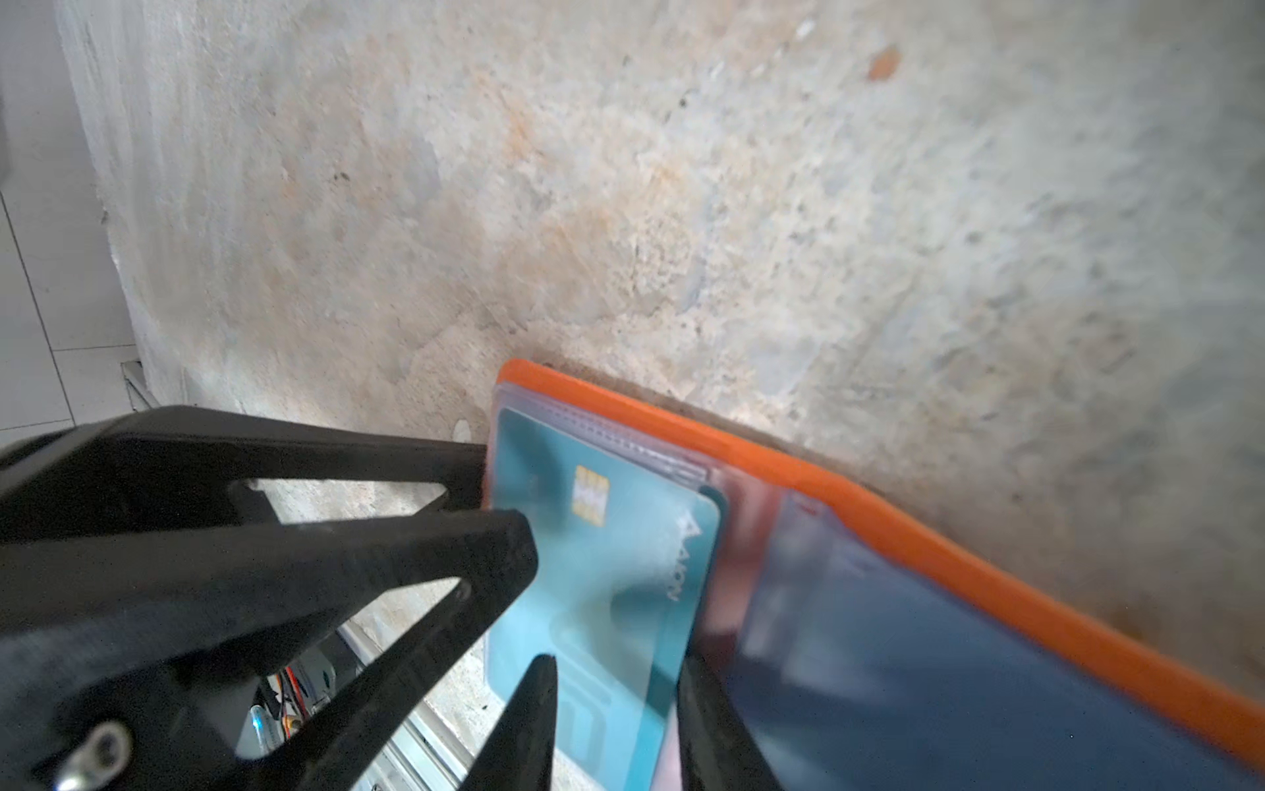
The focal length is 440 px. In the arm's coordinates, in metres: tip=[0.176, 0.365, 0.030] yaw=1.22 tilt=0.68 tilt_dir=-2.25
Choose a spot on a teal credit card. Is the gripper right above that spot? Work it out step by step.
Teal credit card: at (626, 528)
Where the gripper would land: (615, 669)
Error right in the picture ≈ 0.001 m
Error up in the picture ≈ 0.032 m
Picture right, in the arm's axes = (cos(yaw), sin(yaw)) = (cos(1.22), sin(1.22)) = (0.344, 0.939)
Picture up, in the arm's axes = (-sin(yaw), cos(yaw)) = (-0.939, 0.344)
Move = error right × picture right + error up × picture up = 0.001 × (0.344, 0.939) + 0.032 × (-0.939, 0.344) = (-0.030, 0.012) m
Target = tip + move = (0.176, 0.365) + (-0.030, 0.012) = (0.146, 0.377) m
Length of the move = √((-0.030)² + 0.012²) = 0.032 m
Lined up (within 0.02 m)? 0.032 ≥ 0.02, so no
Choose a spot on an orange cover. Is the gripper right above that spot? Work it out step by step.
Orange cover: at (1117, 660)
Where the gripper would land: (615, 669)
Error right in the picture ≈ 0.070 m
Error up in the picture ≈ 0.033 m
Picture right, in the arm's axes = (cos(yaw), sin(yaw)) = (cos(1.22), sin(1.22)) = (0.344, 0.939)
Picture up, in the arm's axes = (-sin(yaw), cos(yaw)) = (-0.939, 0.344)
Move = error right × picture right + error up × picture up = 0.070 × (0.344, 0.939) + 0.033 × (-0.939, 0.344) = (-0.007, 0.077) m
Target = tip + move = (0.176, 0.365) + (-0.007, 0.077) = (0.169, 0.442) m
Length of the move = √((-0.007)² + 0.077²) = 0.077 m
Lined up (within 0.02 m)? 0.077 ≥ 0.02, so no
